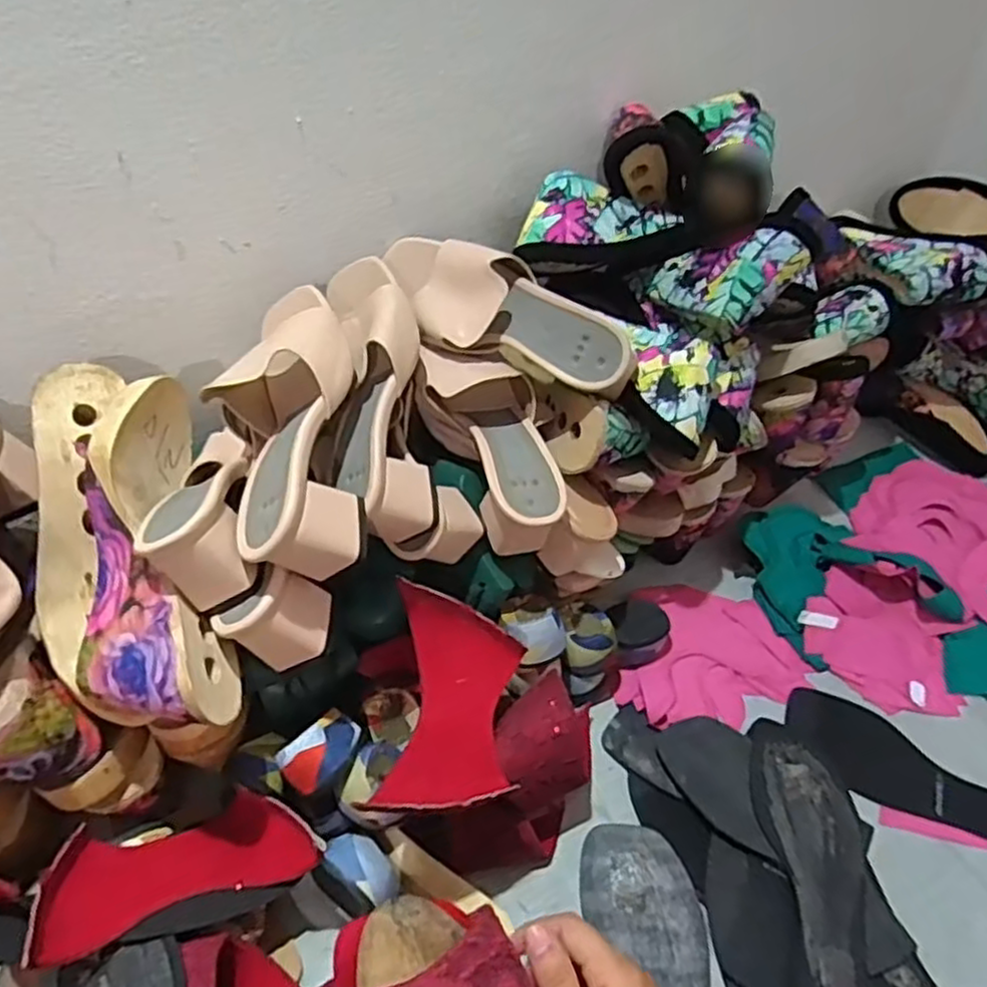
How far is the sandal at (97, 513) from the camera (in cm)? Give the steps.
Edges: (85, 365), (155, 725)
True size ≈ 24.2 cm
Size in the image = √((155 − 85)² + (725 − 365)²) = 367 px
Focal length ≈ 730 px
Distance = focal length × true size ÷ size in the image = 730 × 24.2 ÷ 367 = 48.1 cm
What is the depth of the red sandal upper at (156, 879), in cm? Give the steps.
Edges: (25, 948), (322, 842)
True size ≈ 20.8 cm
Size in the image = √((322 − 25)² + (948 − 842)²) = 315 px
Distance = focal length × true size ÷ size in the image = 730 × 20.8 ÷ 315 = 48.2 cm
